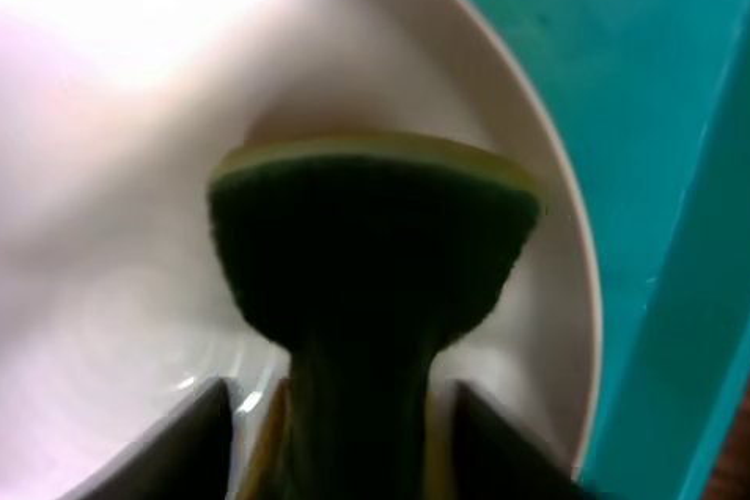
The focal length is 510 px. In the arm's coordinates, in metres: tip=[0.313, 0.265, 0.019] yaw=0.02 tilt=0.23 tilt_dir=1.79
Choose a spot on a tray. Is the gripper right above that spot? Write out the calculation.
Tray: pixel (675, 35)
Where the gripper would land: (344, 352)
Gap right in the picture ≈ 0.065 m
Gap up in the picture ≈ 0.069 m
Picture right, in the arm's axes = (cos(yaw), sin(yaw)) = (cos(0.02), sin(0.02)) = (1.000, 0.020)
Picture up, in the arm's axes = (-sin(yaw), cos(yaw)) = (-0.020, 1.000)
Move = gap right · picture right + gap up · picture up = 0.065 · (1.000, 0.020) + 0.069 · (-0.020, 1.000) = (0.064, 0.070) m
Target = tip + move = (0.313, 0.265) + (0.064, 0.070) = (0.377, 0.335) m
Distance to move = √(0.064² + 0.070²) = 0.095 m
Lined up (within 0.02 m)? 0.095 ≥ 0.02, so no
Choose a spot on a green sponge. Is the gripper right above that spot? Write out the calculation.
Green sponge: pixel (373, 224)
Where the gripper would land: (344, 352)
Gap right in the picture ≈ 0.006 m
Gap up in the picture ≈ 0.035 m
Picture right, in the arm's axes = (cos(yaw), sin(yaw)) = (cos(0.02), sin(0.02)) = (1.000, 0.020)
Picture up, in the arm's axes = (-sin(yaw), cos(yaw)) = (-0.020, 1.000)
Move = gap right · picture right + gap up · picture up = 0.006 · (1.000, 0.020) + 0.035 · (-0.020, 1.000) = (0.005, 0.035) m
Target = tip + move = (0.313, 0.265) + (0.005, 0.035) = (0.318, 0.300) m
Distance to move = √(0.005² + 0.035²) = 0.035 m
Lined up (within 0.02 m)? 0.035 ≥ 0.02, so no
